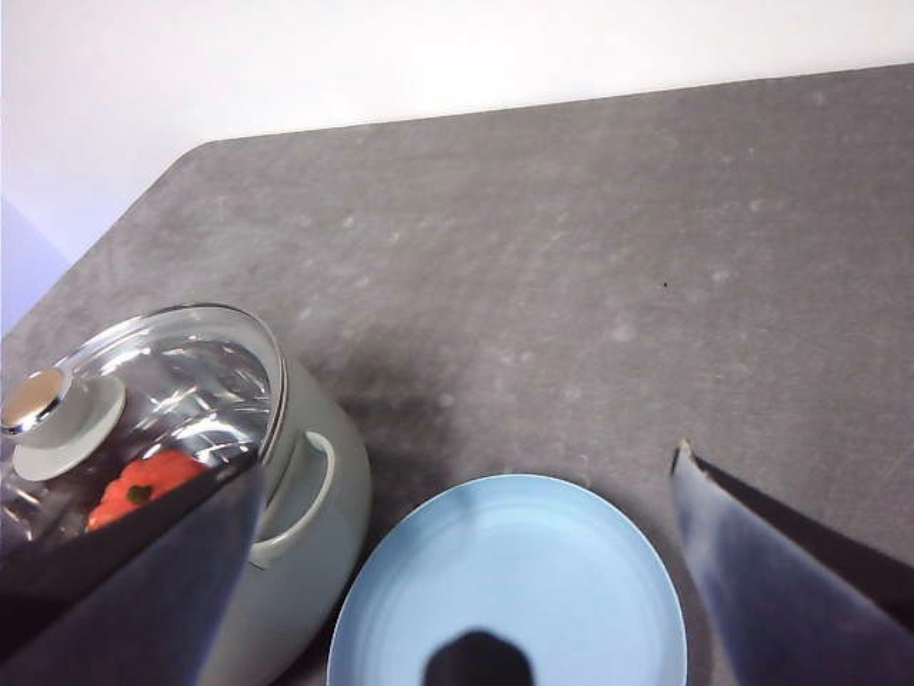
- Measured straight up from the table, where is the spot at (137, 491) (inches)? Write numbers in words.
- four inches
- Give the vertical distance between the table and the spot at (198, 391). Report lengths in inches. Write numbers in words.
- three inches
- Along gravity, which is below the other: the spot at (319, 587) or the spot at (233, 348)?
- the spot at (319, 587)
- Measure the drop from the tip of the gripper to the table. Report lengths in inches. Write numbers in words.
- eleven inches
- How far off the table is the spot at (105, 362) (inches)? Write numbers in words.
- five inches
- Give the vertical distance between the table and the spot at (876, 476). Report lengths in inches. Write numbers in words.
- zero inches
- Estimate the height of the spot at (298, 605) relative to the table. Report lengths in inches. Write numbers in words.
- two inches
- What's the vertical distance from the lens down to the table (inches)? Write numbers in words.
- fifteen inches
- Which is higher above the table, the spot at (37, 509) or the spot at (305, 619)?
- the spot at (37, 509)
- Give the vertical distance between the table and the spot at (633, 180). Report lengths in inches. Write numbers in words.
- zero inches
